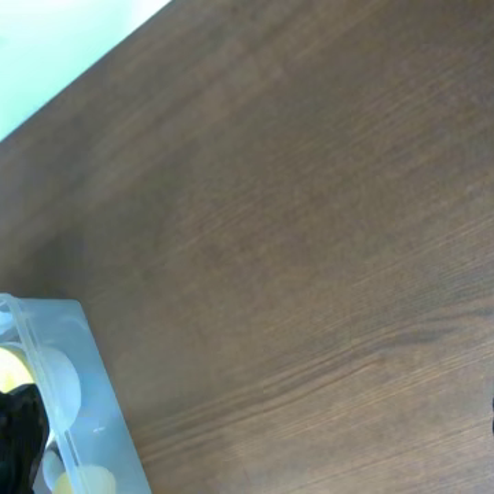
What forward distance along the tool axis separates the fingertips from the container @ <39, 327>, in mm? 272 millimeters
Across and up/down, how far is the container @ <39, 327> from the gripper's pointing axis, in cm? left: 20.8 centimeters / down: 17.1 centimeters
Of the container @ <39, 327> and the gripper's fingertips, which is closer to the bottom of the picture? the gripper's fingertips
